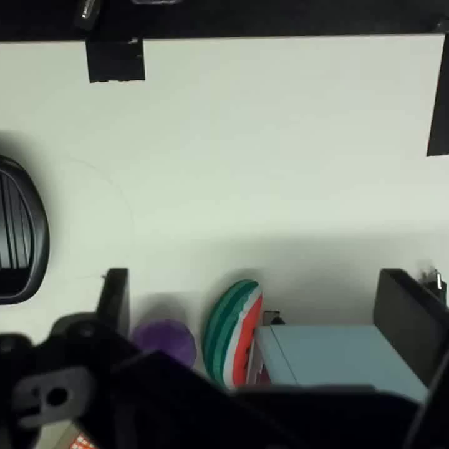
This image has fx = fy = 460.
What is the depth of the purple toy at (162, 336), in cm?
47.4
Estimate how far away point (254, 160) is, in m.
0.448
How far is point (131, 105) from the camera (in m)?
0.421
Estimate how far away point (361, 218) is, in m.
0.480
